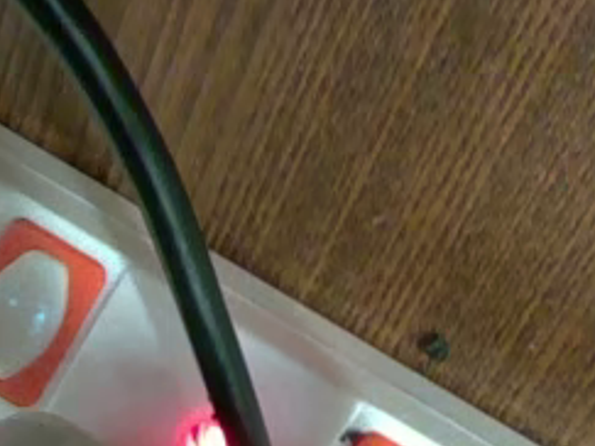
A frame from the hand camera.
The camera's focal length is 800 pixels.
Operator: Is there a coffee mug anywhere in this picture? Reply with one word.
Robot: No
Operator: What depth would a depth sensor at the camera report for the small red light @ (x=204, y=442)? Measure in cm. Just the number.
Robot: 9.9
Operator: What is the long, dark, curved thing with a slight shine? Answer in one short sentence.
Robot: It looks like a black electrical cable.
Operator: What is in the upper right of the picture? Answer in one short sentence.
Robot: It is a brown surface with a wood grain.
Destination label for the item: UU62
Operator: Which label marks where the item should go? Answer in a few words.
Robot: UU62
